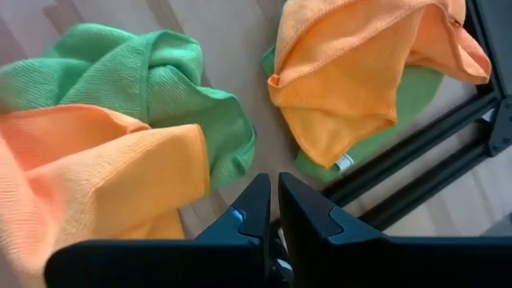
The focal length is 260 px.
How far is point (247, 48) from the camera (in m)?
0.269
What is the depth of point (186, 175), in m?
0.204
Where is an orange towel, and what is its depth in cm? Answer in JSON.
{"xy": [350, 40], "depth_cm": 21.4}
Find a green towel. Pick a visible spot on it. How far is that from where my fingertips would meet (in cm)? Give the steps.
Where the fingertips would meet: pixel (280, 187), depth: about 10.9 cm
Green towel: pixel (116, 70), depth: about 20.2 cm
Forward = object depth - fingertip depth = 20.2 - 10.9 = 9.3 cm
Right of the fingertips: about -11.9 cm
Down from the fingertips: about -7.5 cm
Distance = sqrt(forward^2 + right^2 + down^2) = sqrt(9.3^2 + (-11.9)^2 + (-7.5)^2) = 16.9 cm
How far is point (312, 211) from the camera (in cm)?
7.2
